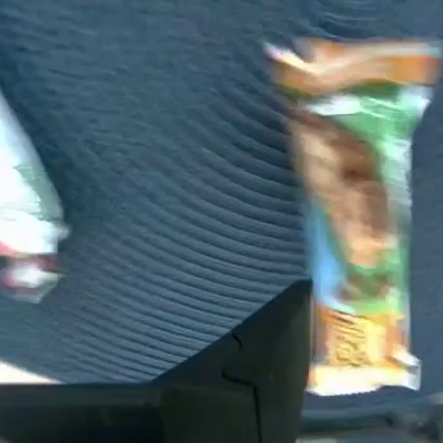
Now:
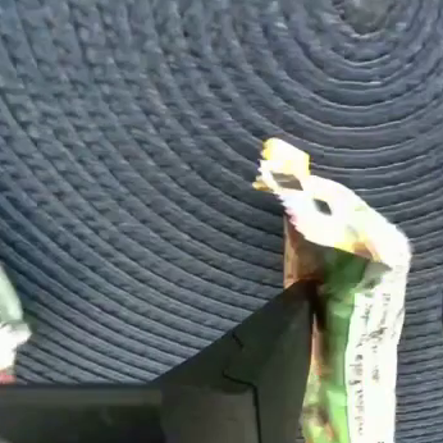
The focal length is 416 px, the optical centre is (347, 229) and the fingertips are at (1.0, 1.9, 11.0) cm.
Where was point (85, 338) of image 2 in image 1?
[119, 242]
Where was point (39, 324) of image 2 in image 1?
[79, 226]
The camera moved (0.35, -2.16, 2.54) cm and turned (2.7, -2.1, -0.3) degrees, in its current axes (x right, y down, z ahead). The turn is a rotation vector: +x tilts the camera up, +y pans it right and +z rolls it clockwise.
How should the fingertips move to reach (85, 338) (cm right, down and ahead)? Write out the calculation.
In image 1: (119, 242)
Lens distortion: small
With the camera's turn undone = (119, 242) rotated by (-2.7, 2.1, 0.3) degrees = (138, 260)
Shift in y = 260 - 338 = -78 px
Pixels from centre = 260 - 229 = 31 px
Depth = (focal length * move down - pixels from centre * move ahead) / shift = (416 * (-2.16) - 31 * 2.54) / (-78) = (-898.56 - 78.74) / (-78) = -977.3 / (-78) = 12.5 cm
Right of the camera = (x - centre x) * depth / focal length = (85 - 347) * 12.5 / 416 = -7.9 cm
Down from the camera = (y - centre y) * depth / focal length = (338 - 229) * 12.5 / 416 = 3.3 cm
Offset = (right, down, depth) - fingertips = (-7.9, 3.3, 12.5) - (1.0, 1.9, 11.0) = (-8.9, 1.4, 1.5) cm
Would the fingertips close on that exact spot? no
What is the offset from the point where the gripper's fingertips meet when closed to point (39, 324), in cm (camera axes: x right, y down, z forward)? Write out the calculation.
In image 1: (79, 226)
Lens distortion: small
With the camera's turn undone = (79, 226) rotated by (-2.7, 2.1, 0.3) degrees = (100, 244)
Shift in y = 244 - 324 = -80 px
Pixels from centre = 244 - 229 = 15 px
Depth = (focal length * move down - pixels from centre * move ahead) / shift = (416 * (-2.16) - 15 * 2.54) / (-80) = (-898.56 - 38.1) / (-80) = -936.66 / (-80) = 11.7 cm
Right of the camera = (x - centre x) * depth / focal length = (39 - 347) * 11.7 / 416 = -8.7 cm
Down from the camera = (y - centre y) * depth / focal length = (324 - 229) * 11.7 / 416 = 2.7 cm
Offset = (right, down, depth) - fingertips = (-8.7, 2.7, 11.7) - (1.0, 1.9, 11.0) = (-9.7, 0.8, 0.7) cm
Would the fingertips close on that exact spot? no
